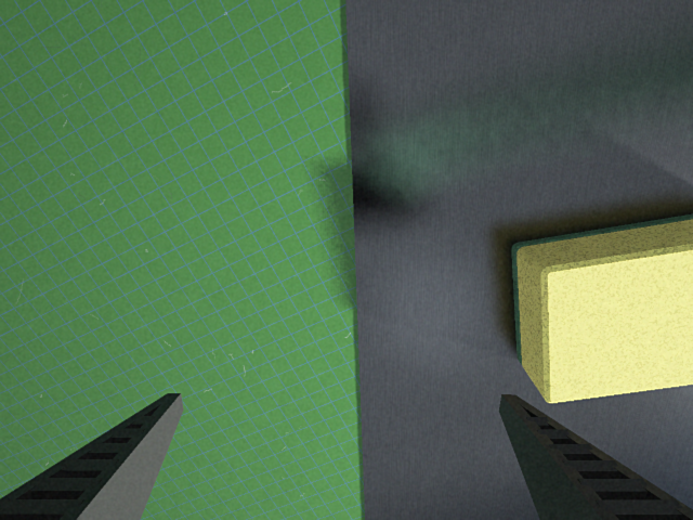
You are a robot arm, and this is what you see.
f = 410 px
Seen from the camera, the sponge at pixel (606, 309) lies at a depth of 6.8 inches.
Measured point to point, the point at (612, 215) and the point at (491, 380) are 4.1 inches apart.
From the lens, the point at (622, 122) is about 7.2 inches away.
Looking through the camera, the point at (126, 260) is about 8.3 inches away.
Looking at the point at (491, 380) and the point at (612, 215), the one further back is the point at (491, 380).
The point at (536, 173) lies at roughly 7.5 inches from the camera.
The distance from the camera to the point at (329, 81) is 7.1 inches.
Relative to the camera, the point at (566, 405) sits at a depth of 9.2 inches.
